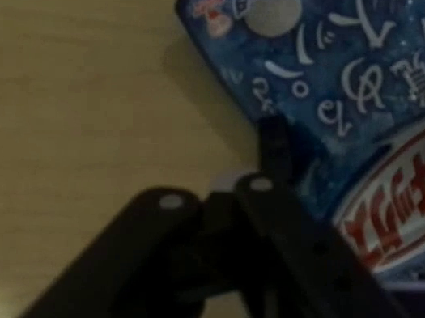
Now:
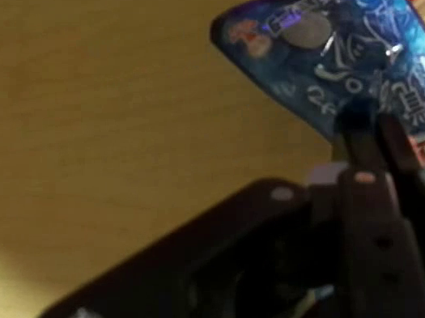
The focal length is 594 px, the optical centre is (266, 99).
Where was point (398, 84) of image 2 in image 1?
moved
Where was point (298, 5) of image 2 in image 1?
moved
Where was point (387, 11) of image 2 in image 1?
moved
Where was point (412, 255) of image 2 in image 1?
on the gripper
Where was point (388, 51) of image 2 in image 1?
moved
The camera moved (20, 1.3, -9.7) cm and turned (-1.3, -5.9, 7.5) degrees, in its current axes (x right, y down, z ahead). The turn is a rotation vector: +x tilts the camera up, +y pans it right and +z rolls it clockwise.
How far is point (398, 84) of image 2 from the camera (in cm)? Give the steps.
Same point in image 1: it moved, so can't triangulate
Depth ≈ 16.4 cm
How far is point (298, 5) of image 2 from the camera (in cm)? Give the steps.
Same point in image 1: it moved, so can't triangulate
Depth ≈ 16.8 cm
